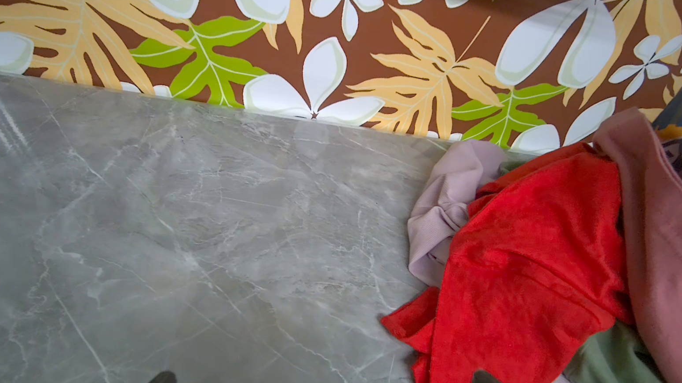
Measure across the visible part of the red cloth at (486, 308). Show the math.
True span ≈ 19.9 cm
Endpoints: (415, 363), (620, 208)
Span in pixels = √((620 - 415)² + (363 - 208)²) = 257 px
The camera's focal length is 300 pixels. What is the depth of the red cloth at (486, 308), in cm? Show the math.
Depth = focal length × true span / span in pixels = 300 × 19.9 / 257 = 23.2 cm
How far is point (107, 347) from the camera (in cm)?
21.8
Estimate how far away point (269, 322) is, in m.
0.25
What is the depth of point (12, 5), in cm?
36.8
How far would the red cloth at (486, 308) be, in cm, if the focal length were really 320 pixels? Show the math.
Depth = focal length × true span / span in pixels = 320 × 19.9 / 257 = 24.8 cm
